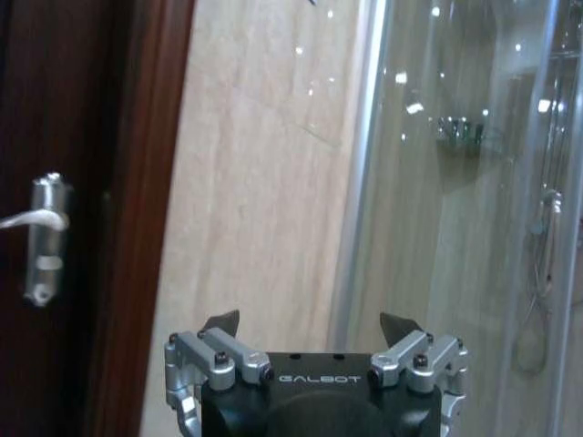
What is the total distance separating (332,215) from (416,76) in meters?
0.341

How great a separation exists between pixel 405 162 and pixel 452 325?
30.5 cm

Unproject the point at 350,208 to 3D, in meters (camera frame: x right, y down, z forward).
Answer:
(0.143, -0.028, 0.797)

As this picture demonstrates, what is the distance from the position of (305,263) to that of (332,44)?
39.9 centimetres

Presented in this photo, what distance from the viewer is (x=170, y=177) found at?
0.435 metres

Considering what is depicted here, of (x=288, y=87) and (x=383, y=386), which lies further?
(x=288, y=87)

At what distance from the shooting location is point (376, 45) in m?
0.814

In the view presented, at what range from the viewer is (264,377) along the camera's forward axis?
12.7 centimetres

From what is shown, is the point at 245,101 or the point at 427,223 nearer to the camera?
the point at 245,101

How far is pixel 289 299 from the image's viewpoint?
676mm

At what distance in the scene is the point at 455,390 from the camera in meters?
0.150

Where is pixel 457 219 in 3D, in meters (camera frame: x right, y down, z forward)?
(0.355, -0.005, 0.655)

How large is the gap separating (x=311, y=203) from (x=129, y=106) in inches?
16.12

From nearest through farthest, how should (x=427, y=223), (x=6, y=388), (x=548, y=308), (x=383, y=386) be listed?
(x=383, y=386), (x=6, y=388), (x=548, y=308), (x=427, y=223)

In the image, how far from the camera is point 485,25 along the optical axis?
0.665 meters

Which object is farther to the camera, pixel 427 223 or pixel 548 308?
pixel 427 223

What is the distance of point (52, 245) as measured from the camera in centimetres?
41.3

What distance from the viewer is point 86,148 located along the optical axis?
17.61 inches

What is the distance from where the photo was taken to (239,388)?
0.127 meters

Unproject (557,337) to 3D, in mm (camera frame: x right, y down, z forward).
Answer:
(483, 160, 550)

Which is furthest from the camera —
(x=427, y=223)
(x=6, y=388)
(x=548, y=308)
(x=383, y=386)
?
(x=427, y=223)

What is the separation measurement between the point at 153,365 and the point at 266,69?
0.437 m

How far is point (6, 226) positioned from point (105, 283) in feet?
0.387
